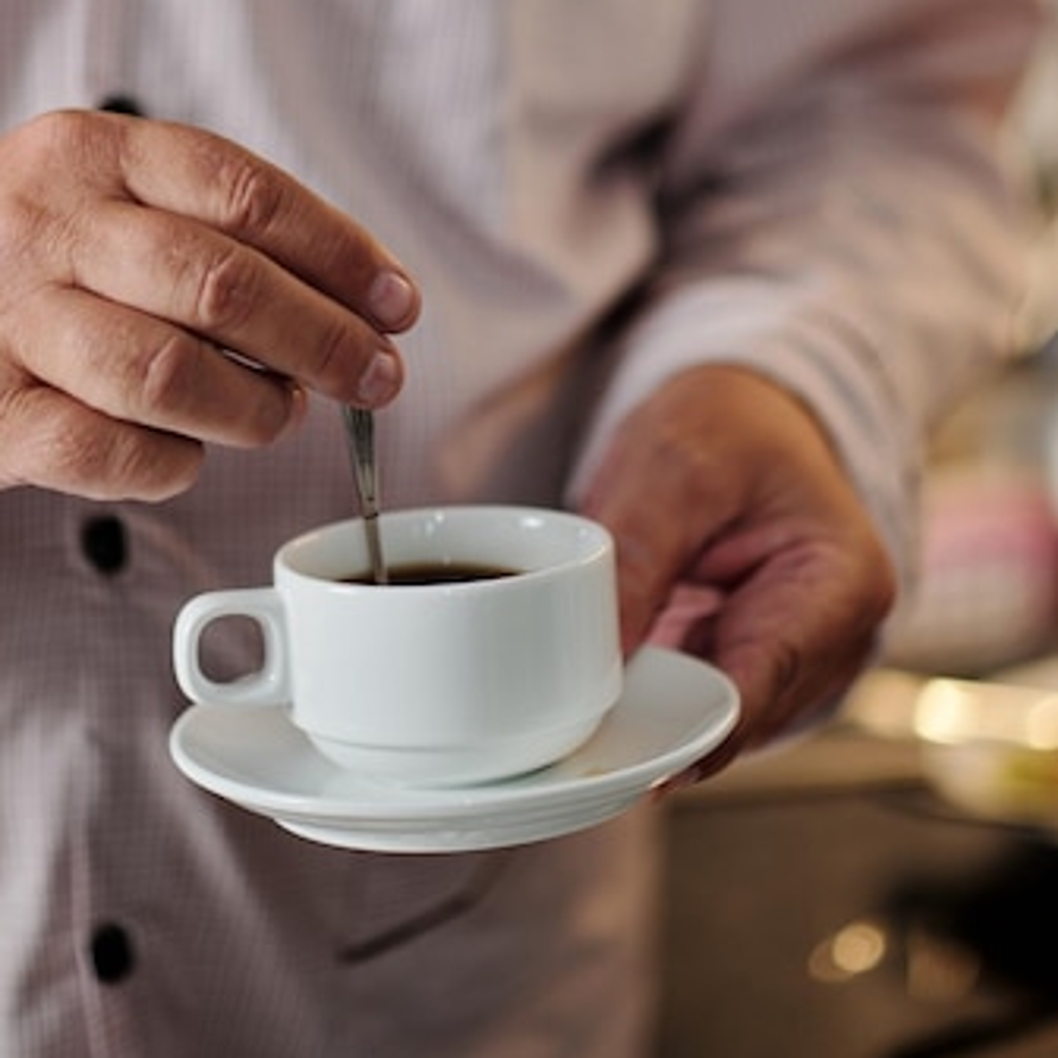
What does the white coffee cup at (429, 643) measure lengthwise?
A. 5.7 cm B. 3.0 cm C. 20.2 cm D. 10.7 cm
D.
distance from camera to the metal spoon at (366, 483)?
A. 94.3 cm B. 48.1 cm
A.
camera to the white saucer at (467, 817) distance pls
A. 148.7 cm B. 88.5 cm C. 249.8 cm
B.
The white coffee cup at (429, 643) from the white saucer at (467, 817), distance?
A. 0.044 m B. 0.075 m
A.
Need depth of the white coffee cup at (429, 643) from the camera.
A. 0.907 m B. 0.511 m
A.
